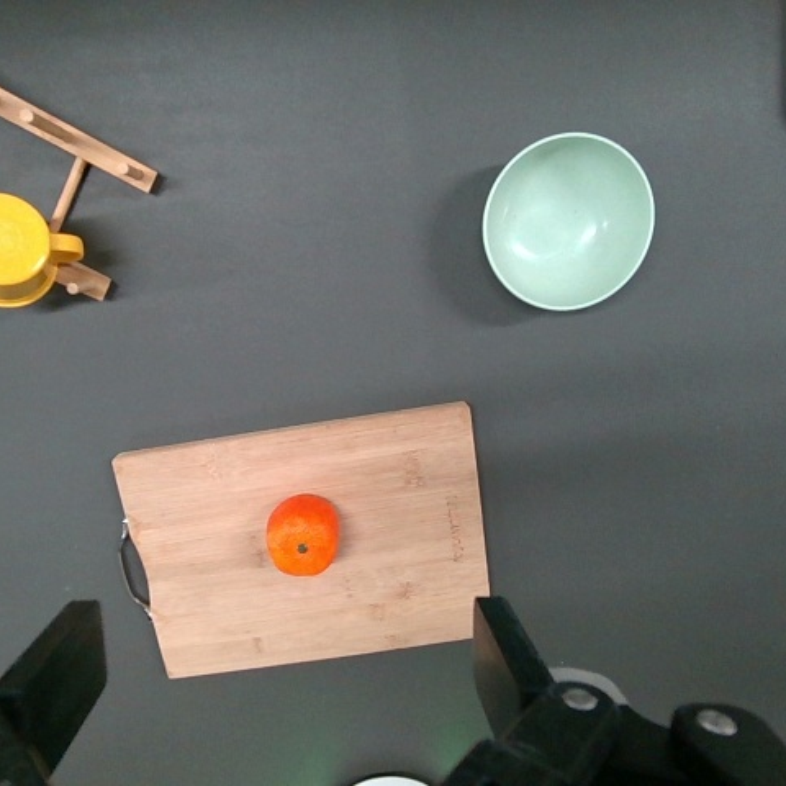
**Question:** Looking through the camera, which side of the yellow cup does the orange @ (305, 523) sit on, left or right?
**Answer:** right

**Question:** To bring the orange @ (305, 523) horizontally closer to the yellow cup, is moving it leftward in the image the wrong way?
**Answer:** no

